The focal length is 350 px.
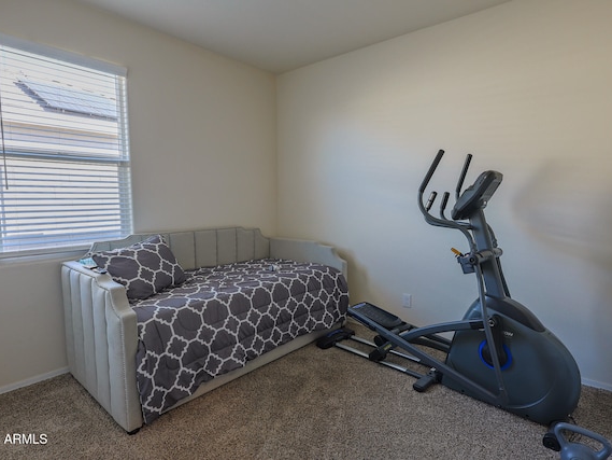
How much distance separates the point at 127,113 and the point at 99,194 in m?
0.67

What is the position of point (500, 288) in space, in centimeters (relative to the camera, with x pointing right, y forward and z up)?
(113, 203, -34)

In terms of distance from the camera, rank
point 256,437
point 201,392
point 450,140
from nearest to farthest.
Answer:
point 256,437 → point 201,392 → point 450,140

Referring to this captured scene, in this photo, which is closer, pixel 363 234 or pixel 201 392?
pixel 201 392

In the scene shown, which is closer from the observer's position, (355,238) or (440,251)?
(440,251)

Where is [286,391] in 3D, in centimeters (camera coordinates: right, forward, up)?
(-12, 223, -102)

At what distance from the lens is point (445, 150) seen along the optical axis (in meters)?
2.78

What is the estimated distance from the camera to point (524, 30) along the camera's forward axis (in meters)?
2.35

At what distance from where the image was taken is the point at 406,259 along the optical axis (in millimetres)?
3053

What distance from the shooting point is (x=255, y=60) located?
3520 millimetres

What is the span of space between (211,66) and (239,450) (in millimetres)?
3097

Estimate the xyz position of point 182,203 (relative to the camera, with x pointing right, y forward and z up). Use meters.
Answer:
(-1.10, 3.19, 0.24)

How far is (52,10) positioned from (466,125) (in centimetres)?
297

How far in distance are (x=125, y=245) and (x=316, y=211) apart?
1800 mm

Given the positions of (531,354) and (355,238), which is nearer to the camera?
(531,354)

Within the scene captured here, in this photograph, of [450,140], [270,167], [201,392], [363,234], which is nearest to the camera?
[201,392]

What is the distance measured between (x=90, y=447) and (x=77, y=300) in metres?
0.87

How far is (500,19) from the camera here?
2.44 metres

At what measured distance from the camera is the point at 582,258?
88.1 inches

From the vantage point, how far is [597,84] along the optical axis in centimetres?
212

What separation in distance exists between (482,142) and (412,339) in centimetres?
152

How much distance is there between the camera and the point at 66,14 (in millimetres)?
2429

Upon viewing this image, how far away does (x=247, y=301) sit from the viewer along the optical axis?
2398mm
